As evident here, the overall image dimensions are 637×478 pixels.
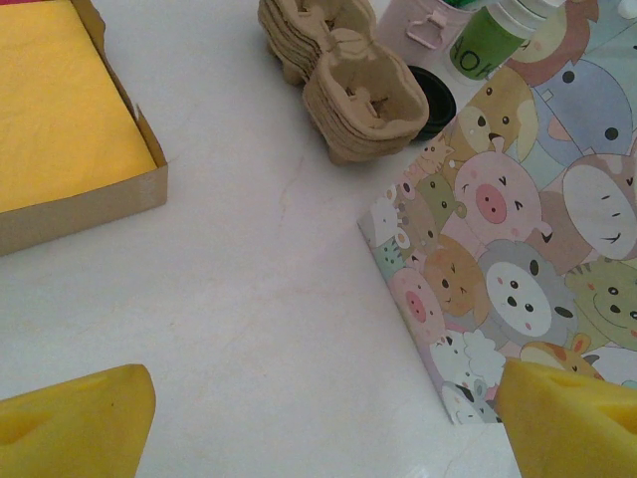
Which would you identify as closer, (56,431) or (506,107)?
(56,431)

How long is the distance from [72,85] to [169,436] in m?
0.29

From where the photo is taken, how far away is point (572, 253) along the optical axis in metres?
0.21

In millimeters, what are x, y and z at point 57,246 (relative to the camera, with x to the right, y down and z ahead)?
(-195, 6, 288)

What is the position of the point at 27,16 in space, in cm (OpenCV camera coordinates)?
(-24.5, -18.6, 32.6)

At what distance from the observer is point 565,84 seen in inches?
7.69

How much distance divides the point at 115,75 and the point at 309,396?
318 millimetres

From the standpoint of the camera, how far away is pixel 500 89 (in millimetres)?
226

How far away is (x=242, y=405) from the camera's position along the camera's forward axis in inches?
11.48

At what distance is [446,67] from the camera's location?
0.56m

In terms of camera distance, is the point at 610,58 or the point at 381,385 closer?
the point at 610,58

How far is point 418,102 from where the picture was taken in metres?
0.39

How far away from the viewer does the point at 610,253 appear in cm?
19.5

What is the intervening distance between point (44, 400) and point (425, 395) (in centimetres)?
33.2

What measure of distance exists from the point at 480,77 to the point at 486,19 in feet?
0.28

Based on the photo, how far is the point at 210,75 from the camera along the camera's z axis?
1.328ft

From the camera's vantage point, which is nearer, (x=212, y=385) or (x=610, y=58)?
(x=610, y=58)
